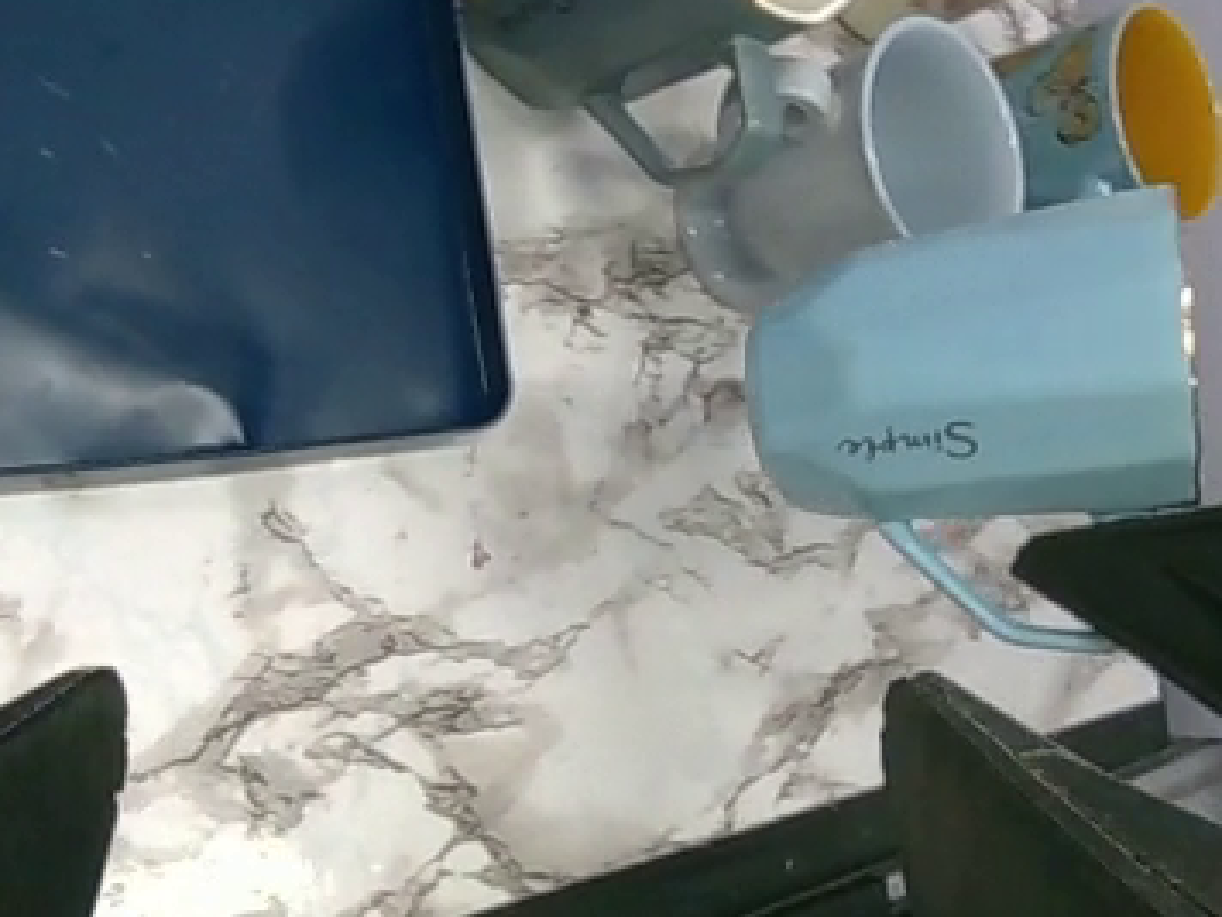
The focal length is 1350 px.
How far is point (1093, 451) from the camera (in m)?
0.32
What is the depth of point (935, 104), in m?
0.46
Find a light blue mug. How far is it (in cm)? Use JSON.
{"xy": [997, 369], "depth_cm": 32.7}
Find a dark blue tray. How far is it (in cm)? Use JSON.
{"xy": [49, 1], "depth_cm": 34.8}
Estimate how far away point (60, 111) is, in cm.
34.7
